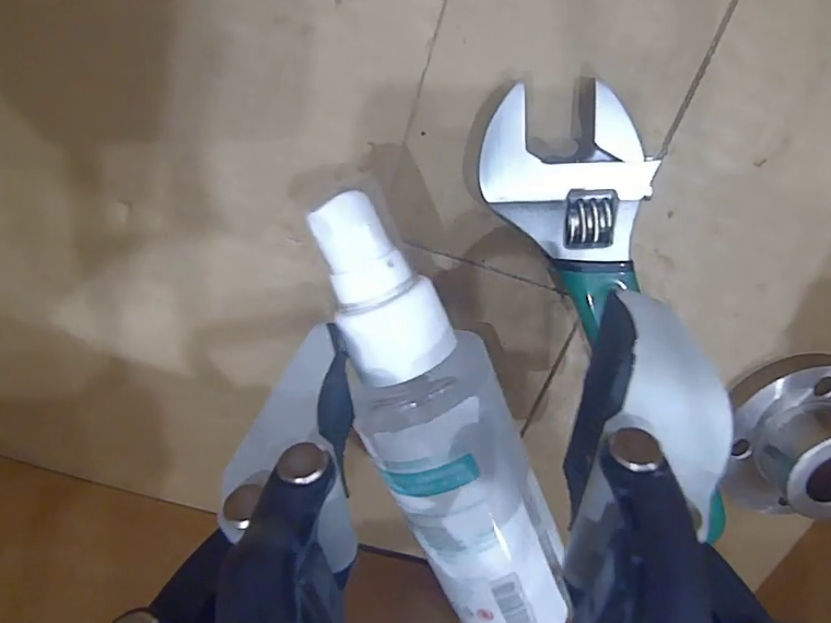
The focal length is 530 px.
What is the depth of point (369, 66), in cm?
12.2
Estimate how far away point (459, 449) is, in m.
0.12
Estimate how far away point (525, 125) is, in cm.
12.8
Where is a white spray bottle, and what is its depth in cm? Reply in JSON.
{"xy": [433, 421], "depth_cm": 11.3}
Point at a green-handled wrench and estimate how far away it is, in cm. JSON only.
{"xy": [574, 209], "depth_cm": 13.0}
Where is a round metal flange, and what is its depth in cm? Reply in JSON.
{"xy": [812, 416], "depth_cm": 15.6}
